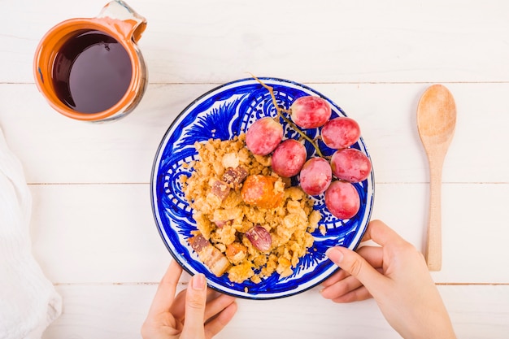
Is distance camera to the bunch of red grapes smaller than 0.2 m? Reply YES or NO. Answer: NO.
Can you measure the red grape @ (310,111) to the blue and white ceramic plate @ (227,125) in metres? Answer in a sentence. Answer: The estimated distance from the blue and white ceramic plate @ (227,125) to the red grape @ (310,111) is 0.074 m.
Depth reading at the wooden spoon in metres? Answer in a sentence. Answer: The camera sees the wooden spoon at a depth of 0.444 m.
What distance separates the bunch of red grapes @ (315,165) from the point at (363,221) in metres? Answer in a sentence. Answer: Between the bunch of red grapes @ (315,165) and the point at (363,221), the distance is 0.069 m.
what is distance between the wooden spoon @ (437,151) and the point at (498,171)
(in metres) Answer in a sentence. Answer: The distance from the wooden spoon @ (437,151) to the point at (498,171) is 0.066 m.
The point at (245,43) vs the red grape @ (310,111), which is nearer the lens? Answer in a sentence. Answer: Out of the point at (245,43) and the red grape @ (310,111), closest to the camera is the red grape @ (310,111).
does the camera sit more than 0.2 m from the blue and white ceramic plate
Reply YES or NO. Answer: YES.
